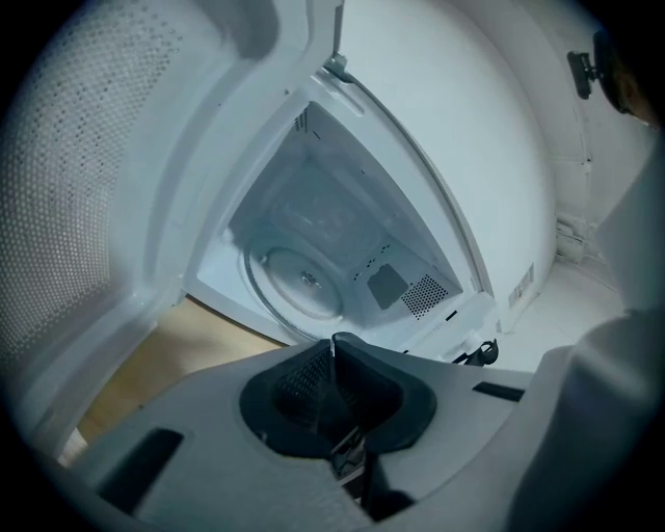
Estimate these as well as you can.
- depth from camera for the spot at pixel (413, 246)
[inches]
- 11.7 in
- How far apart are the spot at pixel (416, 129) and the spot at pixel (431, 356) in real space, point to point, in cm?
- 29.6 cm
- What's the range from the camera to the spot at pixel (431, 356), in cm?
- 20.6 cm
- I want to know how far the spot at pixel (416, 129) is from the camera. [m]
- 0.089 m
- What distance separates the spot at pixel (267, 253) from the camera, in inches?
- 10.2 in
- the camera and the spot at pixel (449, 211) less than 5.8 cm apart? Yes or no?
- no
